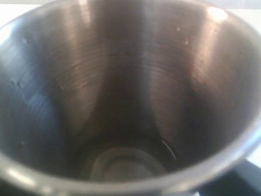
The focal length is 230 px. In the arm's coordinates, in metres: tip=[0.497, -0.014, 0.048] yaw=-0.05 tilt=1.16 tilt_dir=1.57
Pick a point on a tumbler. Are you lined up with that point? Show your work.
Tumbler: at (121, 81)
Going straight down, the gripper lands at: (129, 193)
Error right in the picture ≈ 0.000 m
Error up in the picture ≈ 0.039 m
Picture right, in the arm's axes = (cos(yaw), sin(yaw)) = (cos(-0.05), sin(-0.05)) = (0.999, -0.050)
Picture up, in the arm's axes = (-sin(yaw), cos(yaw)) = (0.050, 0.999)
Move = error right × picture right + error up × picture up = 0.000 × (0.999, -0.050) + 0.039 × (0.050, 0.999) = (0.002, 0.039) m
Goal = tip + move = (0.497, -0.014) + (0.002, 0.039) = (0.499, 0.025) m
Distance to move = √(0.002² + 0.039²) = 0.039 m
Lined up (within 0.02 m)? 0.039 ≥ 0.02, so no
